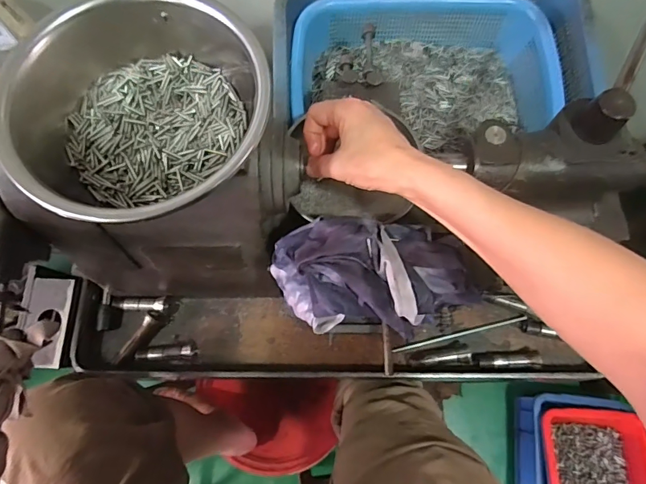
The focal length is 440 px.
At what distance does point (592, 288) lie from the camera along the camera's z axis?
0.813 ft

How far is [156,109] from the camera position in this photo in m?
0.343

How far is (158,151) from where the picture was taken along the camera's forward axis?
33.2 centimetres

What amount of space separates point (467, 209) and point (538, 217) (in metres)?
0.045

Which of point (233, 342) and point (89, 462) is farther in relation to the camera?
point (233, 342)

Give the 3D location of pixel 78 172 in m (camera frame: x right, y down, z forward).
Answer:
(-0.185, -0.053, 0.330)

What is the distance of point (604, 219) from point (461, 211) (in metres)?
0.285

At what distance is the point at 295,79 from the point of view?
563 mm

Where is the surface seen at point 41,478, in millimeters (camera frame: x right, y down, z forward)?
(-264, 222, 408)

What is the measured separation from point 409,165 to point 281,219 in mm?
202

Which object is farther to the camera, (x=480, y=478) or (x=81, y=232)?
(x=480, y=478)

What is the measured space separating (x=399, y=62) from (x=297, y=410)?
0.664 m

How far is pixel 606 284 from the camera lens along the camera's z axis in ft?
0.795

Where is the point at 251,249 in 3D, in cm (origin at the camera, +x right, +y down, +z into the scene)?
(-7.3, 0.7, 44.6)

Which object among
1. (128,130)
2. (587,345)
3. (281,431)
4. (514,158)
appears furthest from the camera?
(281,431)

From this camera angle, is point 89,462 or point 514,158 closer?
point 514,158

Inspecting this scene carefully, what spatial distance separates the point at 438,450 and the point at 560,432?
80.7 cm

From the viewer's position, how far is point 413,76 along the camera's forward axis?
62.4 cm

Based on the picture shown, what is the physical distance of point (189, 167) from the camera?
1.083 ft

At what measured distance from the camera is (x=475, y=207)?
0.296m

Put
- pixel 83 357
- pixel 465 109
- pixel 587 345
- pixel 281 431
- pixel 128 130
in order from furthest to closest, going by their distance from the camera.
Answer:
pixel 281 431, pixel 465 109, pixel 83 357, pixel 128 130, pixel 587 345

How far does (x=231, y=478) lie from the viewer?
1.145 metres

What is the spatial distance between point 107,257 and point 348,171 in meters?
0.278
